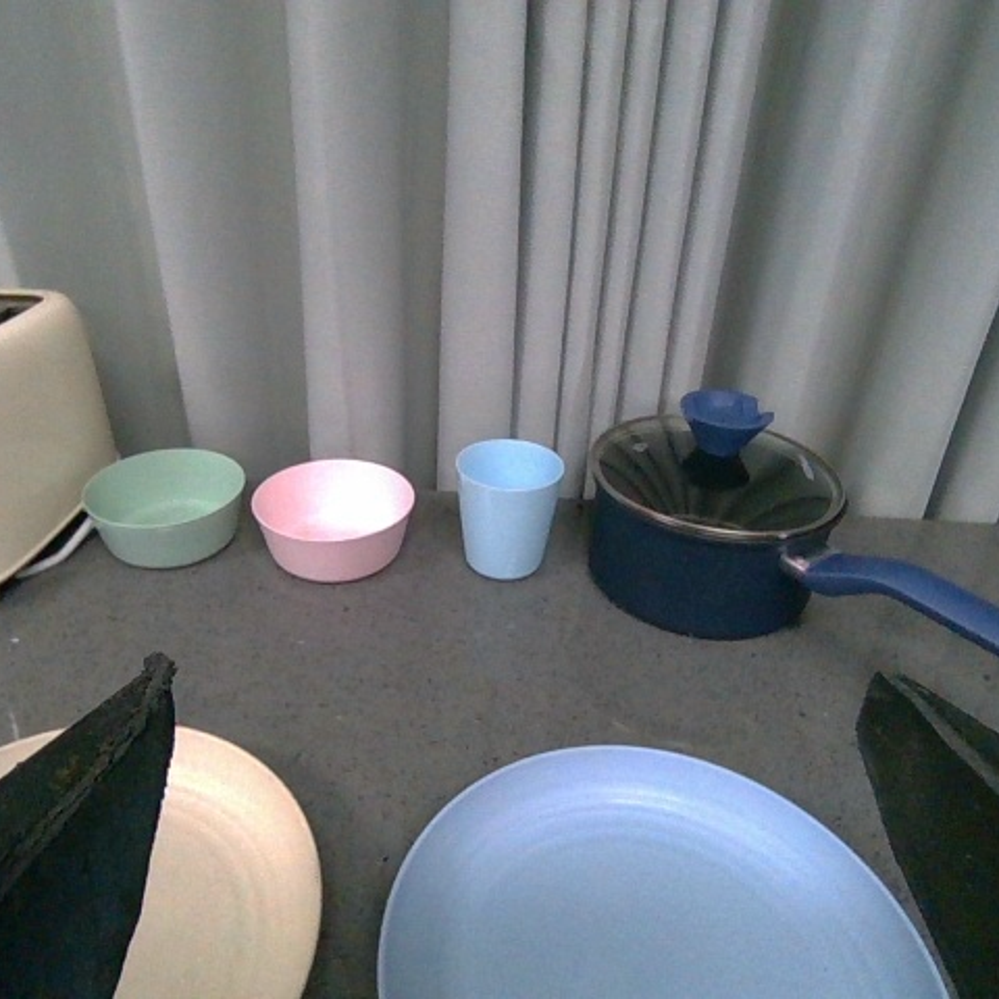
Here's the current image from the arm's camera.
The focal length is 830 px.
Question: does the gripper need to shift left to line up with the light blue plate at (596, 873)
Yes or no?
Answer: No.

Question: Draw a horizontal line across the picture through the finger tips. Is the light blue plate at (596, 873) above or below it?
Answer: Below.

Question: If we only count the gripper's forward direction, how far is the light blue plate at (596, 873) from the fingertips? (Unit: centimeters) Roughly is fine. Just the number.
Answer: 17

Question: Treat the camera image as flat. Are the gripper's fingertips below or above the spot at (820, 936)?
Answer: Above.

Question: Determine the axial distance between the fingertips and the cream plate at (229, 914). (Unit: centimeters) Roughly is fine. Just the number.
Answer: 14

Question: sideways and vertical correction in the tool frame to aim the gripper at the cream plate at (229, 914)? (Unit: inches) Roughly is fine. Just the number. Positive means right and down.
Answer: -4, 10

